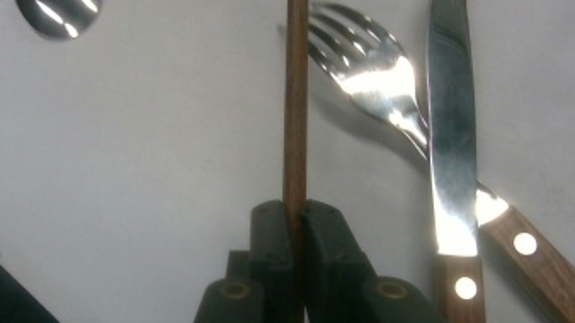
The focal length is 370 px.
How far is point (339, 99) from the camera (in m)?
0.14
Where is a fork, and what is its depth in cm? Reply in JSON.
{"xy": [356, 53], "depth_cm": 12.4}
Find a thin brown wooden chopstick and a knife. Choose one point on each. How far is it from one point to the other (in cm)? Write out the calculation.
Thin brown wooden chopstick: pixel (296, 39), depth ≈ 11.2 cm
Knife: pixel (451, 104), depth ≈ 11.9 cm
Offset across the image ≈ 5.4 cm
Depth offset = 11.9 − 11.2 = 0.7 cm
Straight-line distance = √(offset across the image² + depth offset²) = √(5.4² + 0.7²) = 5.4 cm
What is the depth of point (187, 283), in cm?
13.4
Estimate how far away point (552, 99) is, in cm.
12.4
